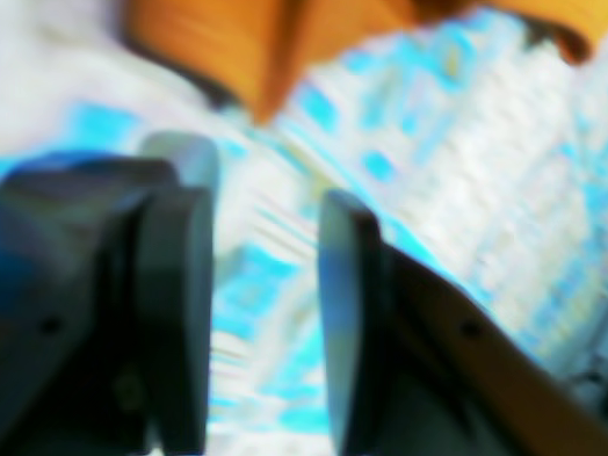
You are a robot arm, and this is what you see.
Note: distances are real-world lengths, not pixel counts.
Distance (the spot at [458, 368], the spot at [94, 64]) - 76 mm
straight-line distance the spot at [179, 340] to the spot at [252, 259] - 82 mm
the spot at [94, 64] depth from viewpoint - 107 mm
